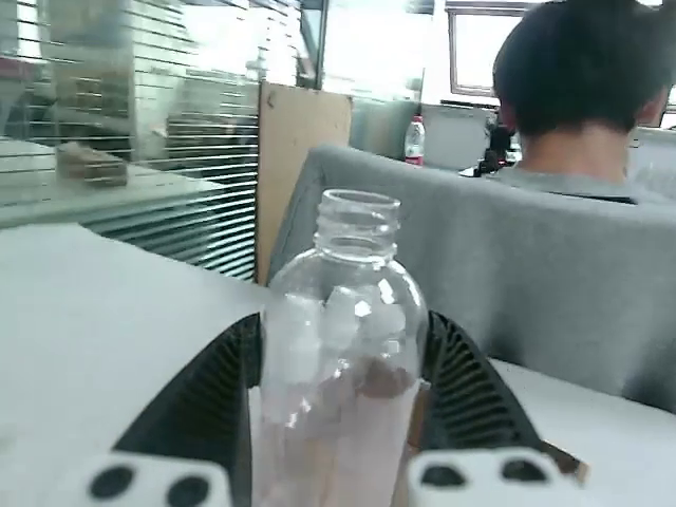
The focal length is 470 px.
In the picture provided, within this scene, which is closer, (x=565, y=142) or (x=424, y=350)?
(x=424, y=350)

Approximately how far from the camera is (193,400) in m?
0.094

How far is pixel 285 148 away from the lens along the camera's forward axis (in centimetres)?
113.6

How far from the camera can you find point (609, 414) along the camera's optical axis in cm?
45.5

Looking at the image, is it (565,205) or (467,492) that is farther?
(565,205)

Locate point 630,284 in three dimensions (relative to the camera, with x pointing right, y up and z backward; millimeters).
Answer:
(236, -26, -402)

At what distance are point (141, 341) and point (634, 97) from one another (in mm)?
546

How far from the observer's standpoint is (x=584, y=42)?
475 mm

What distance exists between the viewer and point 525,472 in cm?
7.5

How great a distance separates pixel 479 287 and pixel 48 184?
31.20 inches

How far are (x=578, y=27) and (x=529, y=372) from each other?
1.166ft

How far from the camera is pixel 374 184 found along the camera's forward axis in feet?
1.618

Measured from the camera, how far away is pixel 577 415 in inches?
17.52

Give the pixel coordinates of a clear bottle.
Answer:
[339,390]

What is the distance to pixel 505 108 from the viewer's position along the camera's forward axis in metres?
0.551

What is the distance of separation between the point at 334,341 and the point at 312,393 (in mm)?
15

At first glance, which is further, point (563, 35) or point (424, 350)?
point (563, 35)

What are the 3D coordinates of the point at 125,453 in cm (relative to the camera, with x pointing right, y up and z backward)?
(-3.6, -3.2, -7.6)
